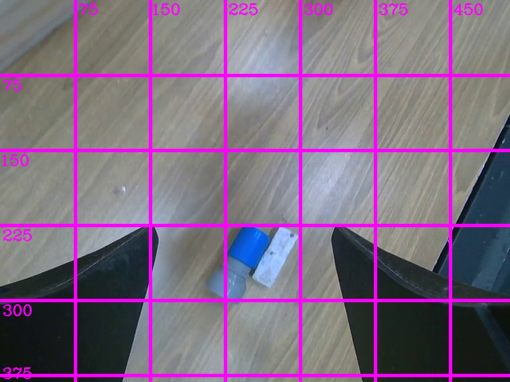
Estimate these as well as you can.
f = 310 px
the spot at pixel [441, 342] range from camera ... 63 mm
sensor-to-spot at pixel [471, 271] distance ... 333 mm
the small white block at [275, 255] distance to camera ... 283 mm
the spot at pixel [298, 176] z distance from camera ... 307 mm
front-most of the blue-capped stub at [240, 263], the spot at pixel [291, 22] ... the blue-capped stub at [240, 263]
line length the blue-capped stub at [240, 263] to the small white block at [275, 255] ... 38 mm
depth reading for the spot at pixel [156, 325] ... 269 mm
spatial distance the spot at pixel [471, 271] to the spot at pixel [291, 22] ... 329 mm
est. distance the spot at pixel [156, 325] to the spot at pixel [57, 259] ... 100 mm
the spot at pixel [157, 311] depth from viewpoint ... 270 mm
